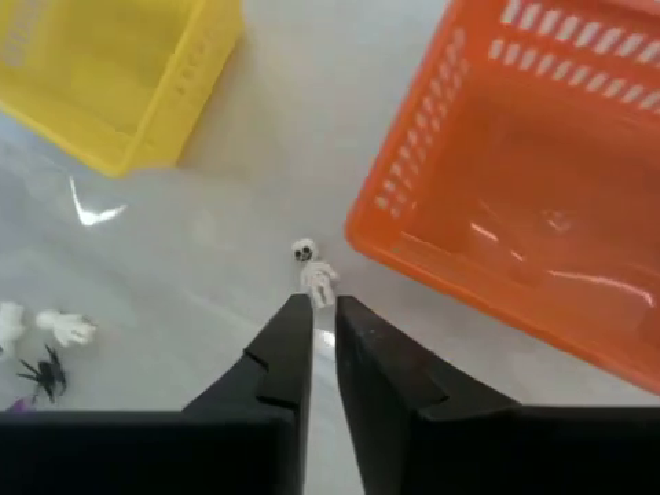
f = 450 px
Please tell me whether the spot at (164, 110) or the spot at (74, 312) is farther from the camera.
The spot at (74, 312) is the more distant one.
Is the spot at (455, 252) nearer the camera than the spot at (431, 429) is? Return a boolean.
false
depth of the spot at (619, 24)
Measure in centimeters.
Approximately 16.2 centimeters.
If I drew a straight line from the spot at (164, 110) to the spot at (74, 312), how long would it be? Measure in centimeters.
About 14.2 centimeters.
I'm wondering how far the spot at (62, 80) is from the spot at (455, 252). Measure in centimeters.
It's about 24.5 centimeters.
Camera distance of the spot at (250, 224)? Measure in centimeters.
Maybe 23.8 centimeters.
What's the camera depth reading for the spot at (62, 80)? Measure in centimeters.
Somewhere near 25.7 centimeters.
